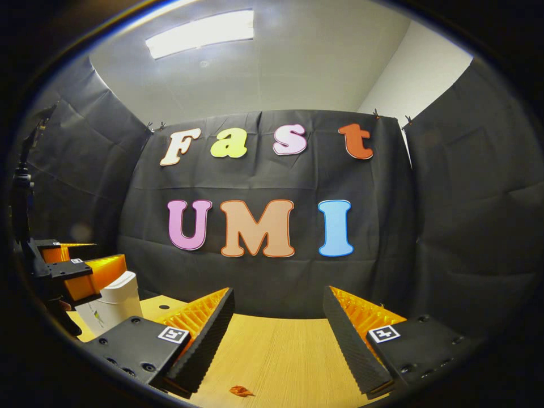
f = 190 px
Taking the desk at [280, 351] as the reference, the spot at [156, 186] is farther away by 644 mm.
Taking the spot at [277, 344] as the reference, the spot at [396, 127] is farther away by 502 mm.
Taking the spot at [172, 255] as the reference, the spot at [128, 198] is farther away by 168 mm.
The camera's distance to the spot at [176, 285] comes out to 816 mm.
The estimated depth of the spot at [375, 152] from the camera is 933 mm.
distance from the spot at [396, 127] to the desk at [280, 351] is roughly 1508 mm
